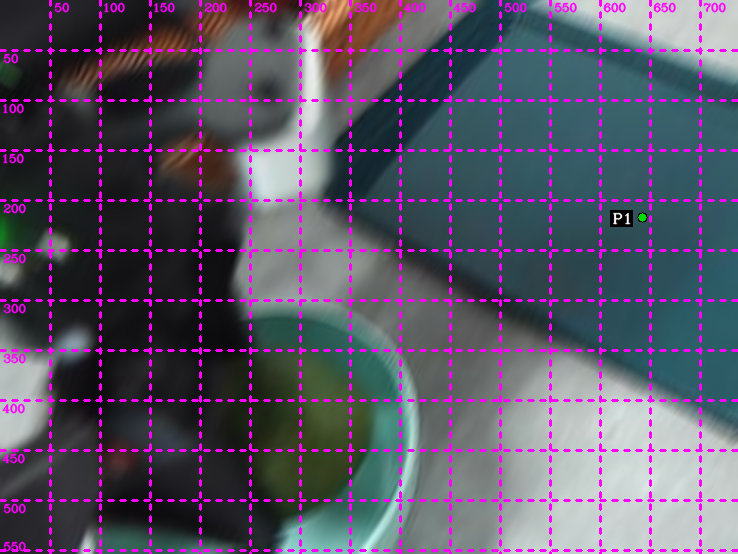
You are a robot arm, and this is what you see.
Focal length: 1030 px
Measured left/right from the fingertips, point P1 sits 7.4 cm to the right.
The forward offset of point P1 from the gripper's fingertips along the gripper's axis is 32.0 cm.
